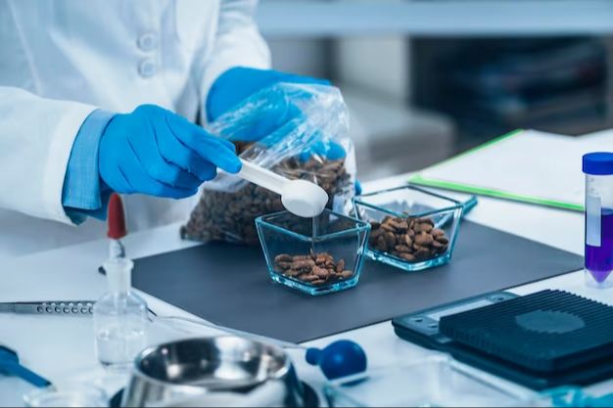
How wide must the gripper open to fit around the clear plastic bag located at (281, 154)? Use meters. 0.16m.
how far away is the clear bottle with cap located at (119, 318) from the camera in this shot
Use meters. 1.39m.
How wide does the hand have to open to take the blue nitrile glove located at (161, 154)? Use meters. 0.09m.
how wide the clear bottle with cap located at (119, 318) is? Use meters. 0.05m.
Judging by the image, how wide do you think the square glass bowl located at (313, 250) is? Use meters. 0.10m.
